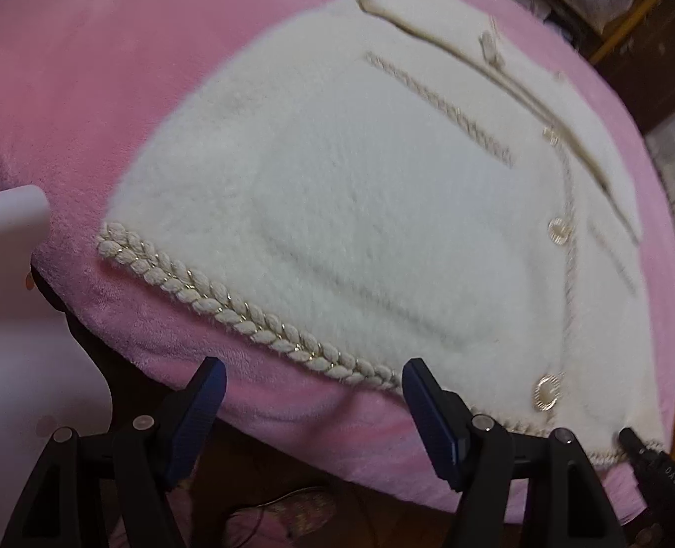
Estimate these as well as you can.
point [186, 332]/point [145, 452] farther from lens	point [186, 332]
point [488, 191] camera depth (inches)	8.5
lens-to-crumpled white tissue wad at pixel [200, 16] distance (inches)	Not in view.
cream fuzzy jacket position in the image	[349, 202]
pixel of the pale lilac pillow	Pale lilac pillow not found.
